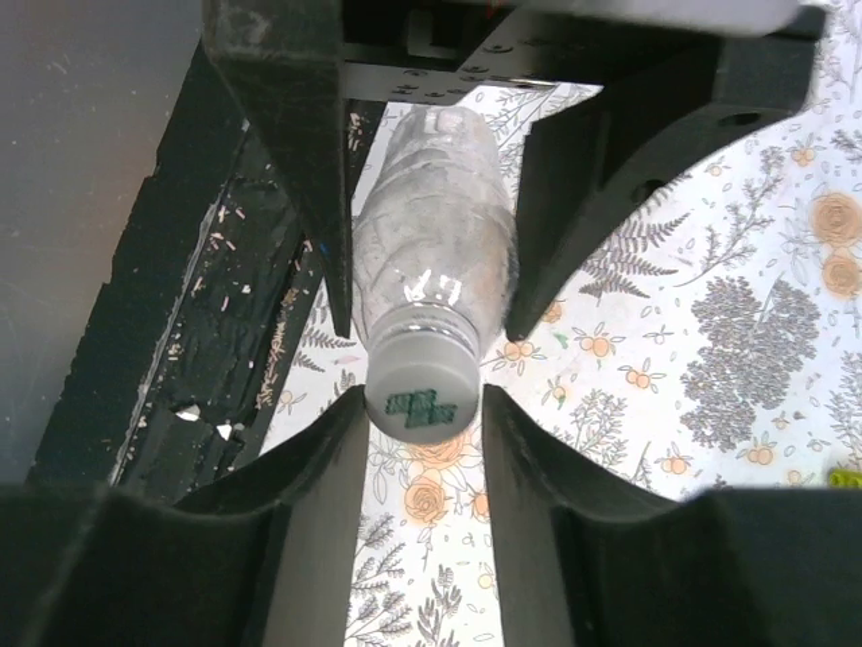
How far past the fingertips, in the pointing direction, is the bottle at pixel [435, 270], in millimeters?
33
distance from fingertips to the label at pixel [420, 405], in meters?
0.014
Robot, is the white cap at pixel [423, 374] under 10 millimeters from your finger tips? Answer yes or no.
no
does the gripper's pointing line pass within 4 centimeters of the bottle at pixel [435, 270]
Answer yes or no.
yes
